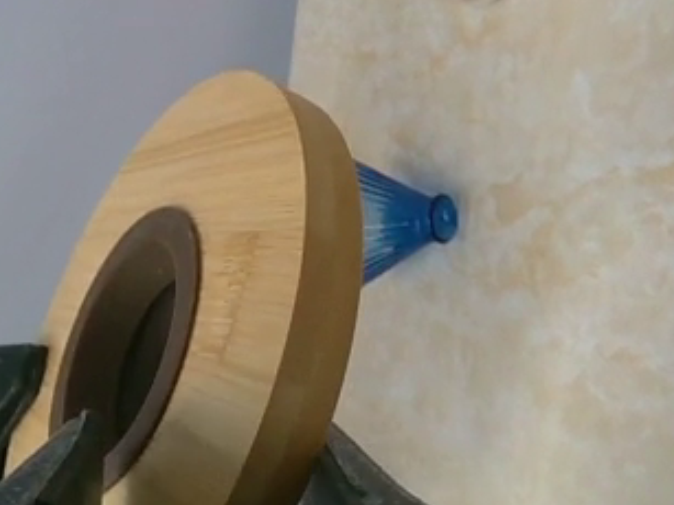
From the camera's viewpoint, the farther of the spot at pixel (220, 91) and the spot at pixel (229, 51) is the spot at pixel (229, 51).
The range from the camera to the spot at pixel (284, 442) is 121 mm.
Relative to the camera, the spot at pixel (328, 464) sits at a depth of 118 mm.
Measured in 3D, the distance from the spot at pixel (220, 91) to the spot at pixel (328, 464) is 85 mm.
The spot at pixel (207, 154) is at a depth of 167 mm.
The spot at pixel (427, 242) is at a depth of 575 mm.
